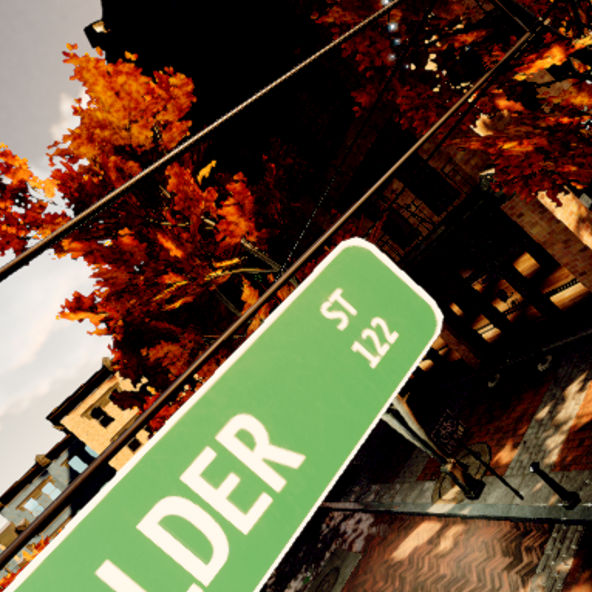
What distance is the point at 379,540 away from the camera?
12.0m

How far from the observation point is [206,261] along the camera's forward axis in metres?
10.4

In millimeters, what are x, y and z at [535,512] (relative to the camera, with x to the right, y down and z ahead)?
(3903, 3512, 7499)

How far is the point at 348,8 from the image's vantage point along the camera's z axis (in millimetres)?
6471

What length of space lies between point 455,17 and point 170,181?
178 inches

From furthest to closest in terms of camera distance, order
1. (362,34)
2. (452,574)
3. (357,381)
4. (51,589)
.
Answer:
(452,574)
(362,34)
(357,381)
(51,589)

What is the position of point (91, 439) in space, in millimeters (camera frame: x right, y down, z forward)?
(-15743, 11429, 41206)

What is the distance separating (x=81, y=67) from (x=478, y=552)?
10.1 meters

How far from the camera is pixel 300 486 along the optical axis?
1432 mm

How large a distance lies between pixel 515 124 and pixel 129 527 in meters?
7.56

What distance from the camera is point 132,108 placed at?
28.3ft

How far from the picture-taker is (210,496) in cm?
137

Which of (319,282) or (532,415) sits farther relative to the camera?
(532,415)

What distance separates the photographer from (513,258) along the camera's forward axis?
20544 millimetres

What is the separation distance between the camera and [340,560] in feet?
43.1

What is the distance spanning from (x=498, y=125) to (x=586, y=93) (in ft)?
11.7

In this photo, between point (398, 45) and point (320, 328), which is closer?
point (320, 328)

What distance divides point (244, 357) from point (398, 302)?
1.91ft

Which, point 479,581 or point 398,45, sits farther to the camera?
point 479,581

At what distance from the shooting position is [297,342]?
1.59 m

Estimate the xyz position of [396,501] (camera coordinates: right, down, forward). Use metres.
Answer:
(2.67, 5.36, 12.50)

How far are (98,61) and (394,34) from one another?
4373 millimetres

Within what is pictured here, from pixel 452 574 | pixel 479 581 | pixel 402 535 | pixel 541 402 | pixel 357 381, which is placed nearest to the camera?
pixel 357 381
